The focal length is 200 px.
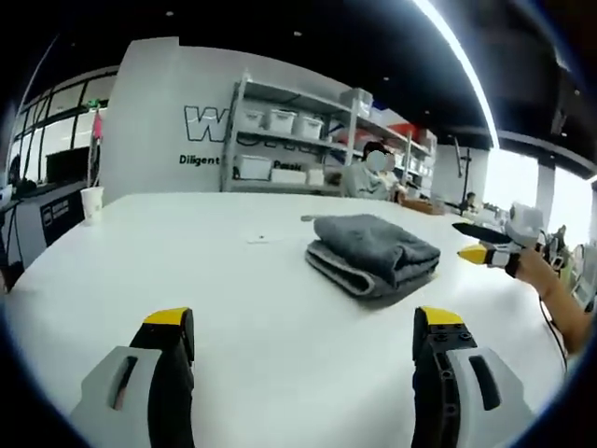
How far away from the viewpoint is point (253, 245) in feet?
1.124

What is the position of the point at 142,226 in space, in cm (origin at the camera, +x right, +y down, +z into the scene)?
(-35.7, 0.4, 33.5)

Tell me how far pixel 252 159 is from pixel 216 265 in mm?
2057

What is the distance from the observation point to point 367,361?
0.128 metres

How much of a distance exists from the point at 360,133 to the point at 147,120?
3.375 m

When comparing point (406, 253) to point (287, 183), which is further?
point (287, 183)

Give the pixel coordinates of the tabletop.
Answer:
(141, 252)

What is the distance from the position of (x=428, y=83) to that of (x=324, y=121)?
78.20 inches

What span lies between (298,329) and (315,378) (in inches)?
2.16

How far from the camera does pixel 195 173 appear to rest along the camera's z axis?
215.7cm

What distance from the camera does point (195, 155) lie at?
2089 mm

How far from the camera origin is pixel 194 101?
1834 mm

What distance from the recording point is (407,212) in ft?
3.466

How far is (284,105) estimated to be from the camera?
2.427 metres

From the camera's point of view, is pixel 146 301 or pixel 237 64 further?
pixel 237 64

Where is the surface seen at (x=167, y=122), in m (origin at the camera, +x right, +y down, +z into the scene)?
(-1.628, -1.227, 1.743)

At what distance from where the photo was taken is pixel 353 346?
0.479 feet

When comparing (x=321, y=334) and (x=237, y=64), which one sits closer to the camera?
(x=321, y=334)
